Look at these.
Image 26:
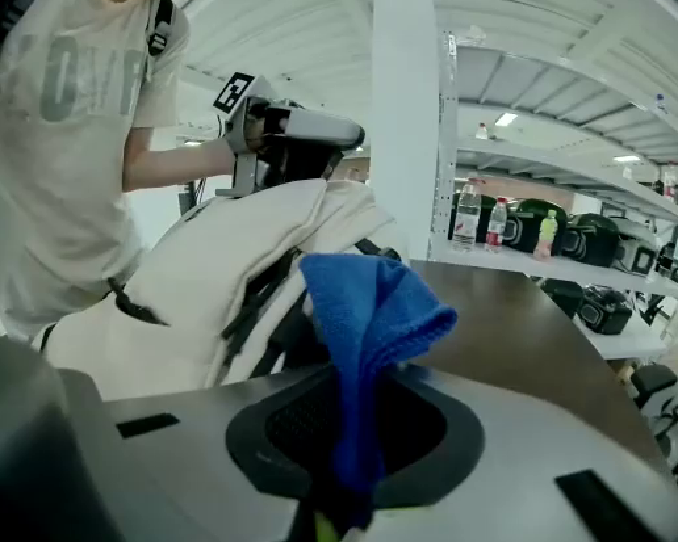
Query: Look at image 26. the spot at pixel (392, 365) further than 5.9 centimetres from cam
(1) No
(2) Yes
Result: 2
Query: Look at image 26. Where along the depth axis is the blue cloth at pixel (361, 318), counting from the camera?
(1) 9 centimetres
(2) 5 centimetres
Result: 1
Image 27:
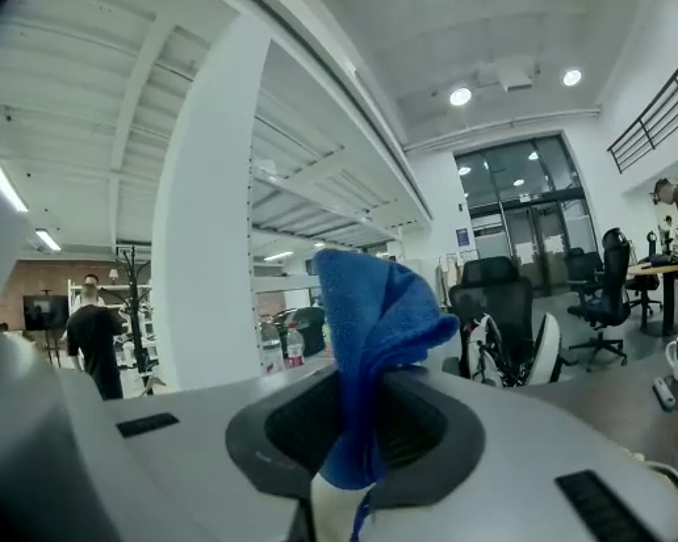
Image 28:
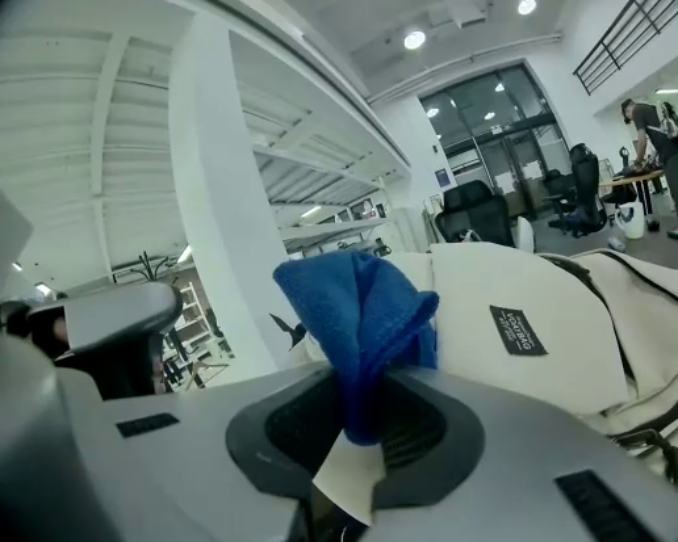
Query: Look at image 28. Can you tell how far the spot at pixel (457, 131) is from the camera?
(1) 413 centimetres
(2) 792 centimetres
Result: 1
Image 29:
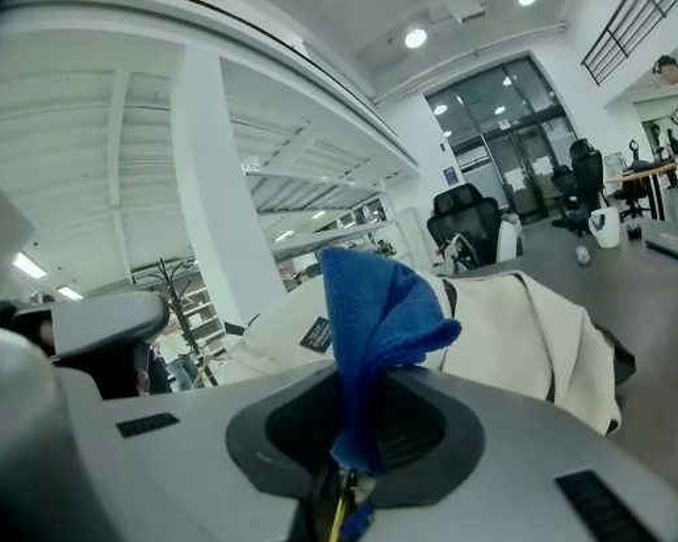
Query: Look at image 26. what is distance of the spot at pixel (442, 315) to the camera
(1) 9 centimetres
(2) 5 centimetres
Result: 1
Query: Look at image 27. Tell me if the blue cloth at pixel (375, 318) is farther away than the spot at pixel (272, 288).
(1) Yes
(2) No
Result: 2
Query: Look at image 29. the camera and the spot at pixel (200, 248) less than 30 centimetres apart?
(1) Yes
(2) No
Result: 2
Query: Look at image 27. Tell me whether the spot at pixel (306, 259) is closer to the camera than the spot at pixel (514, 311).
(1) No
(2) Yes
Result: 1
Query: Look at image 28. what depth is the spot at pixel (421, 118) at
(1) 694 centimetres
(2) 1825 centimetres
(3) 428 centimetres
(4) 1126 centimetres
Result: 3
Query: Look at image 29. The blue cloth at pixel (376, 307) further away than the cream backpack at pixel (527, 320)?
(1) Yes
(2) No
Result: 2
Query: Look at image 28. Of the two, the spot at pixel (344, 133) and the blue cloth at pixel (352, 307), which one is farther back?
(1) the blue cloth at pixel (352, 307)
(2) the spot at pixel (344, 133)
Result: 2
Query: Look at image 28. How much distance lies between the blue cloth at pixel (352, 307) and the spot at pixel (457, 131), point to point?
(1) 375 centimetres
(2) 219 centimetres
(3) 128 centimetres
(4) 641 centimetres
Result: 4
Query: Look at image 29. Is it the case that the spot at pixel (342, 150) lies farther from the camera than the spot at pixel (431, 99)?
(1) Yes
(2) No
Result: 2
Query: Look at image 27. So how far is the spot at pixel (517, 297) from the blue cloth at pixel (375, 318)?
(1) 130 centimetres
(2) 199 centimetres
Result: 1
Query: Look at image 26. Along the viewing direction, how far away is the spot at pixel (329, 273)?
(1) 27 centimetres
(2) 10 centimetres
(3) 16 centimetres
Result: 2
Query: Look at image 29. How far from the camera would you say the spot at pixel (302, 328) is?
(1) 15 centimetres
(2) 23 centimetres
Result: 2
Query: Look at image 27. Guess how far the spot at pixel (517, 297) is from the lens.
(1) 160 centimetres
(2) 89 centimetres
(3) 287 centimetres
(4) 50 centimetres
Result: 2
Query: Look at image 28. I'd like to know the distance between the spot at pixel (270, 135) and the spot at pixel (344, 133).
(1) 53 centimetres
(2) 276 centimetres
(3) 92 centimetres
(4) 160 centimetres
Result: 3
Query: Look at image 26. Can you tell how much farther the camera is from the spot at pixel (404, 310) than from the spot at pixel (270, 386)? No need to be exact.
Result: 2 centimetres
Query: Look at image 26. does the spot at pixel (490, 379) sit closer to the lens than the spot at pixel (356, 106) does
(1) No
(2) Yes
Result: 2
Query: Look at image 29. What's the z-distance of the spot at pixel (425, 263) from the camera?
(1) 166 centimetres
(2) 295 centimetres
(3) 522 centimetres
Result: 3
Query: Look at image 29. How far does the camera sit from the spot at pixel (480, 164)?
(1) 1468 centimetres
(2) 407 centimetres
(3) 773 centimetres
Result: 2
